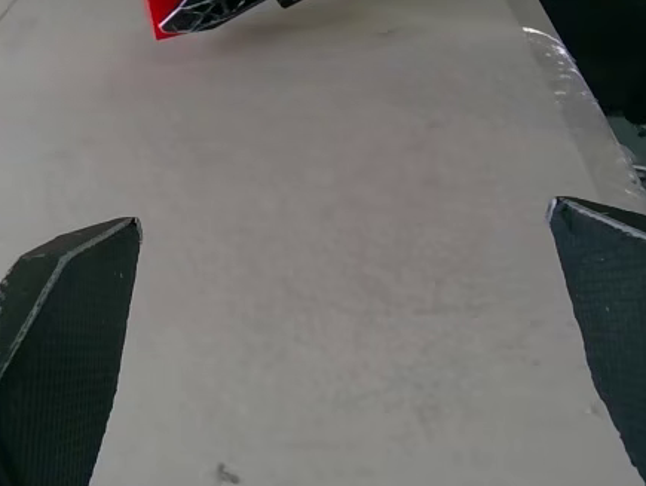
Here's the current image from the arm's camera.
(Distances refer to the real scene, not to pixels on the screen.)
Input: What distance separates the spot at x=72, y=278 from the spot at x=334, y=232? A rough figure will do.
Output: 18 centimeters
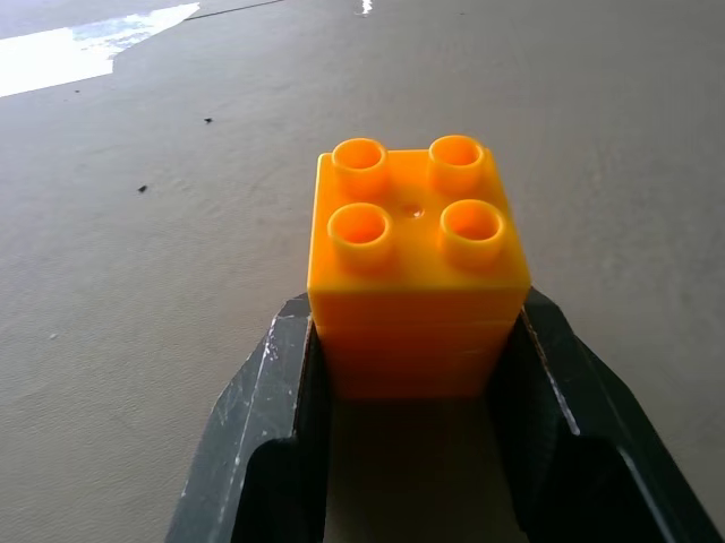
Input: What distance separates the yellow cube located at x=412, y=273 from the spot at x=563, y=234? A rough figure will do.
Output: 7 centimeters
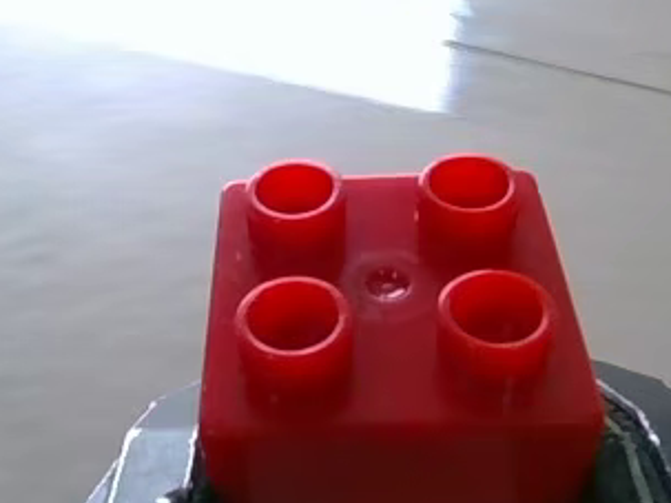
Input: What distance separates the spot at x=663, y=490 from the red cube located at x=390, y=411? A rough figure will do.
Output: 2 centimeters
